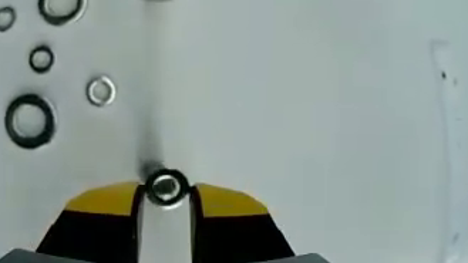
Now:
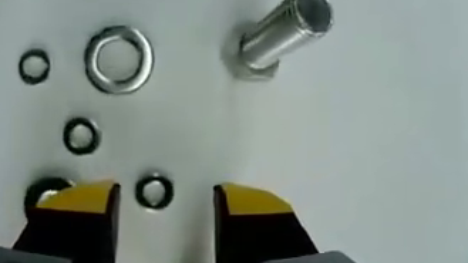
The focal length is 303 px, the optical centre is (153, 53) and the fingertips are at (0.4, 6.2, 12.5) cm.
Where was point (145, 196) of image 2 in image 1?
[92, 95]
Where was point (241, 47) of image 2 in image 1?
out of view
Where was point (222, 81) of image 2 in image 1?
[138, 3]
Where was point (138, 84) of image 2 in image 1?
[79, 15]
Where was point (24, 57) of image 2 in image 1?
out of view
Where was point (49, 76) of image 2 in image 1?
[14, 22]
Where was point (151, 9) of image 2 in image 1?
out of view
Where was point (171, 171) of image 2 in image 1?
[110, 72]
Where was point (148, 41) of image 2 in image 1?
out of view
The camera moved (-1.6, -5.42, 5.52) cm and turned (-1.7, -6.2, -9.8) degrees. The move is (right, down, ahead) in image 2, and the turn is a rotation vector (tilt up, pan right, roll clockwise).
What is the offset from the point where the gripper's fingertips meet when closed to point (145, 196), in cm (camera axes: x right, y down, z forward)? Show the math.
In image 1: (92, 95)
Lens distortion: too large to triangulate
Depth ≈ 13.8 cm
Right of the camera ≈ -0.4 cm
Down from the camera ≈ 7.1 cm
From the fingertips = (right, down, depth) - fingertips = (-0.4, 7.1, 13.8) - (0.4, 6.2, 12.5) = (-0.8, 0.9, 1.3) cm
Between the fingers? maybe
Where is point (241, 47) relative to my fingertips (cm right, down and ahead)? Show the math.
In image 1: out of view, so can't triangulate
Depth ≈ 14.4 cm
Right of the camera = (x - centre x) * depth / focal length = (241 - 153) * 14.4 / 303 = 4.2 cm
Down from the camera = (y - centre y) * depth / focal length = (47 - 53) * 14.4 / 303 = -0.3 cm
From the fingertips = (right, down, depth) - fingertips = (4.2, -0.3, 14.4) - (0.4, 6.2, 12.5) = (3.8, -6.5, 1.9) cm
Between the fingers? no
